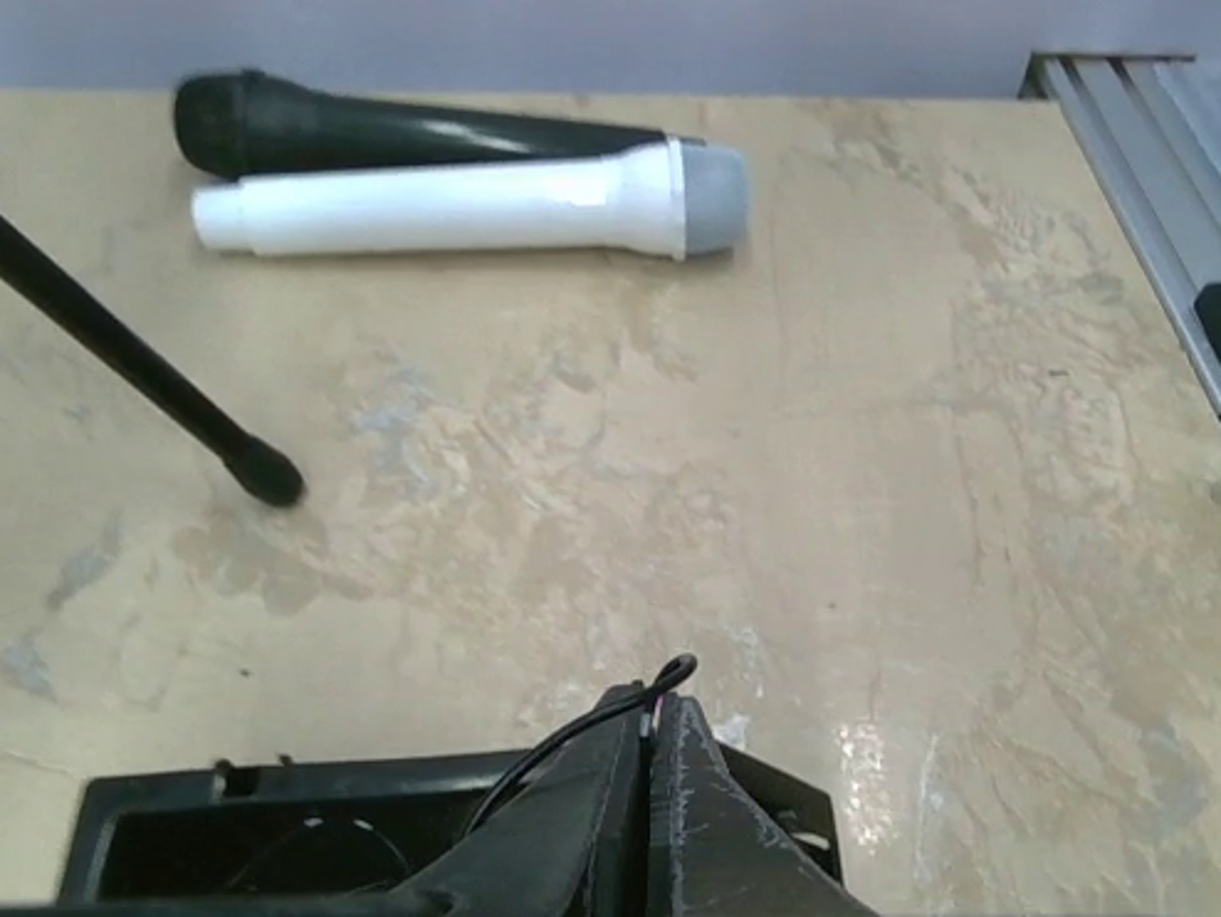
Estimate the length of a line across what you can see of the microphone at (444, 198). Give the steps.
Real span ~ 23.4 cm
Edge pixels: (194, 198), (747, 198)
Apparent span = 747 - 194 = 553 px
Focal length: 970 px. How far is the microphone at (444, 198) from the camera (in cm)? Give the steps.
Distance from the camera = focal length * real span / apparent span = 970 * 23.4 / 553 = 41.0 cm
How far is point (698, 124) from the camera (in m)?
0.497
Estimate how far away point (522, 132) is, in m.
0.422
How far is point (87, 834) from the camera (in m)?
0.206
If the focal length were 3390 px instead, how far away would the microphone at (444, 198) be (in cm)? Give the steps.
Distance from the camera = focal length * real span / apparent span = 3390 * 23.4 / 553 = 143.4 cm
